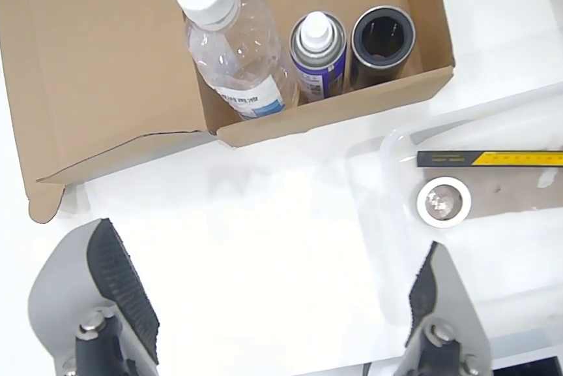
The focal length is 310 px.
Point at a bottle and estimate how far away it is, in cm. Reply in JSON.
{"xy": [236, 46], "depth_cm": 19.4}
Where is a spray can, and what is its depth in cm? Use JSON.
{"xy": [317, 39], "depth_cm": 21.7}
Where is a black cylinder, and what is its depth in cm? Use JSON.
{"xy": [383, 36], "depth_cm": 26.2}
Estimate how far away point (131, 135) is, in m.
0.316
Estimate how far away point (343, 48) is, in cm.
23.1
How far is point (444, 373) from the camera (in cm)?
7.7
